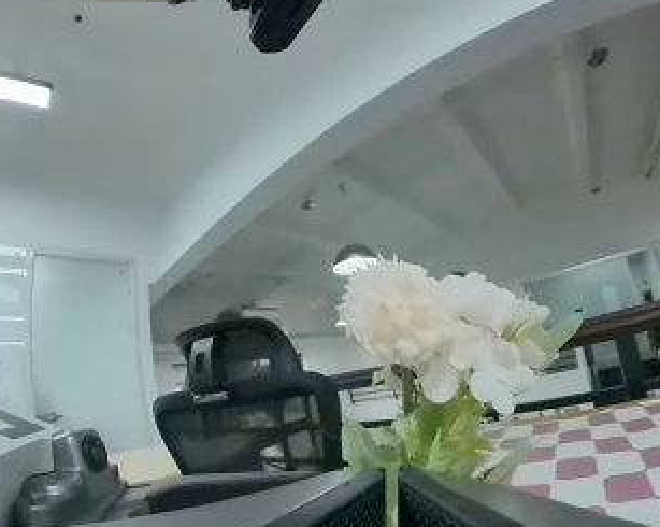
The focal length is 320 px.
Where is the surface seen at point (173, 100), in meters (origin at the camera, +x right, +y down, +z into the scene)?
(-1.730, -1.776, 3.356)

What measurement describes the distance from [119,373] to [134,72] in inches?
117.36

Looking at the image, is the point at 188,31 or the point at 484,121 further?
the point at 484,121

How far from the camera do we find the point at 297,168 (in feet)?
7.18

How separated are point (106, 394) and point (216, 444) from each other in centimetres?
297.4

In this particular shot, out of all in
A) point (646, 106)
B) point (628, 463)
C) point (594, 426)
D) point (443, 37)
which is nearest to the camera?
point (628, 463)

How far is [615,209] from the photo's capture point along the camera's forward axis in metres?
4.99

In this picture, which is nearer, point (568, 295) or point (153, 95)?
point (153, 95)

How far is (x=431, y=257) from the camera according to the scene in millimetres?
7599

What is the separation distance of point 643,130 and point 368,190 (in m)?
4.50

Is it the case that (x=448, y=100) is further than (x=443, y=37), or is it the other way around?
(x=448, y=100)

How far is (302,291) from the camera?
8039mm

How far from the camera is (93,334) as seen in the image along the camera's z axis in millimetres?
3042

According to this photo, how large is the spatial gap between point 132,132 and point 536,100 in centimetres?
489.1

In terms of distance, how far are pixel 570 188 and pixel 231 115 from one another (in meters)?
6.03

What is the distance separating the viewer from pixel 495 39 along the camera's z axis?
50.69 inches

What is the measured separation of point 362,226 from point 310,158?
12.890 feet

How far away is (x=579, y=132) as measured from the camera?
3.81 meters

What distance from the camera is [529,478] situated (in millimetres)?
436

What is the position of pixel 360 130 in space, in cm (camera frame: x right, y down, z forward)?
(16.0, -79.0, 188.3)

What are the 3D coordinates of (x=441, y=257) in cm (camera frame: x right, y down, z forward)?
(263.4, -19.0, 742.6)

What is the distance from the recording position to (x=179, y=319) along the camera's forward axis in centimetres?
658.6

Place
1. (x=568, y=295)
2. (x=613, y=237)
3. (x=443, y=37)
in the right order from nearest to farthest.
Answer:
1. (x=443, y=37)
2. (x=613, y=237)
3. (x=568, y=295)
